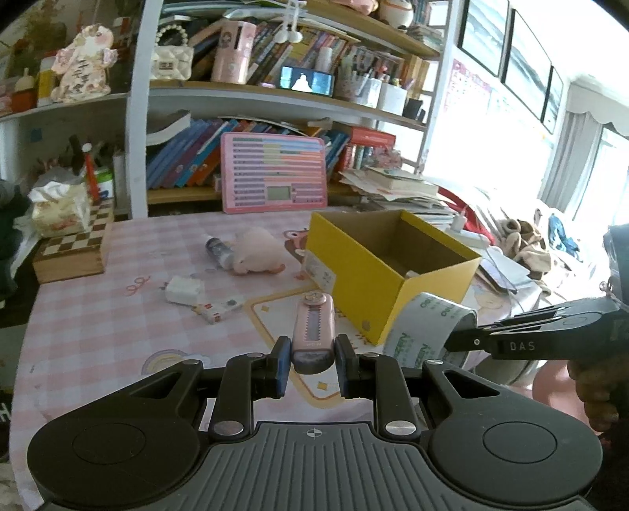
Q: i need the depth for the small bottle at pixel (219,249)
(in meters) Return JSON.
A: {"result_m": 0.509}
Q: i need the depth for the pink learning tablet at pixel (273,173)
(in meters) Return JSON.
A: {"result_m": 0.771}
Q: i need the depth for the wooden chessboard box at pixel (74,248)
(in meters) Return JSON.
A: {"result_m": 0.387}
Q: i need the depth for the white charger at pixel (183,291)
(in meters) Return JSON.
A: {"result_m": 0.397}
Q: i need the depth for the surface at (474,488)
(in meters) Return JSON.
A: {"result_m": 0.038}
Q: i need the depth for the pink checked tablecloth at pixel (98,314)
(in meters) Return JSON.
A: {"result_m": 0.346}
